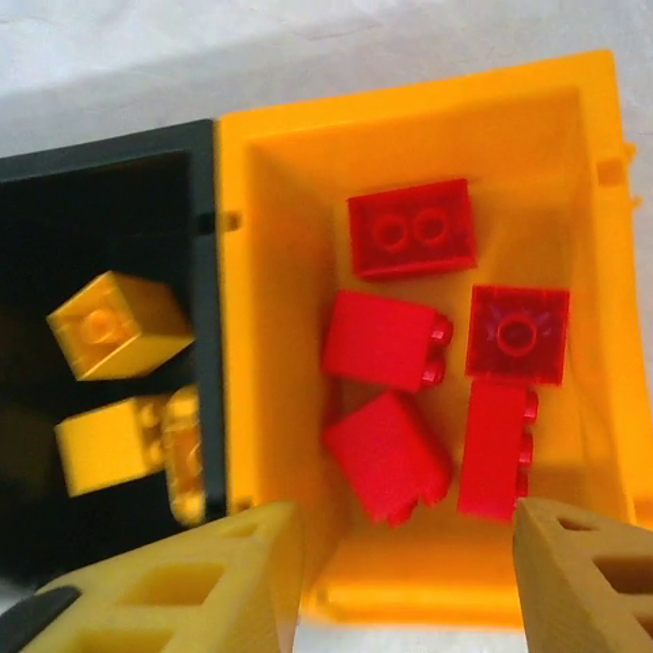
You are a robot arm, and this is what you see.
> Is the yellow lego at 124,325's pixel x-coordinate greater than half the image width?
No
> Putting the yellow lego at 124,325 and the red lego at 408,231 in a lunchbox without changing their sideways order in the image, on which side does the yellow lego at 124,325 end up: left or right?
Left
